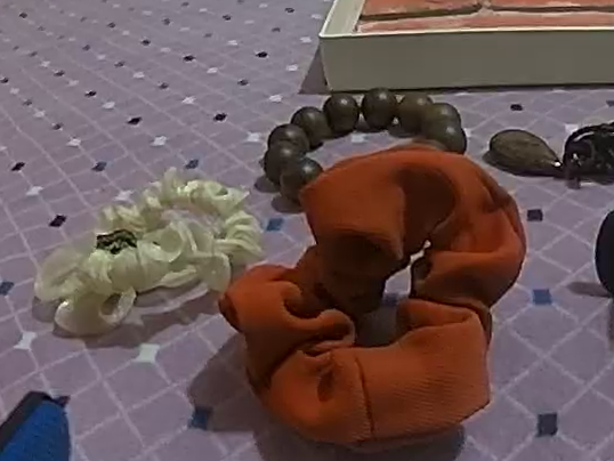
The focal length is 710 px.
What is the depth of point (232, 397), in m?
0.216
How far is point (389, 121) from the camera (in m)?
0.357
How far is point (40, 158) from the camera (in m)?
0.371
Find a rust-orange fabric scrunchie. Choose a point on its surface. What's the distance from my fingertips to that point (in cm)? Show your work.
Where the fingertips would meet: at (351, 369), depth ≈ 13.1 cm
Rust-orange fabric scrunchie: at (376, 286), depth ≈ 21.2 cm
Forward = object depth − fingertip depth = 21.2 − 13.1 = 8.1 cm
Right of the fingertips ≈ 0.7 cm
Down from the fingertips ≈ -0.4 cm
Straight-line distance = √(forward² + right² + down²) = √(8.1² + 0.7² + (-0.4)²) = 8.1 cm
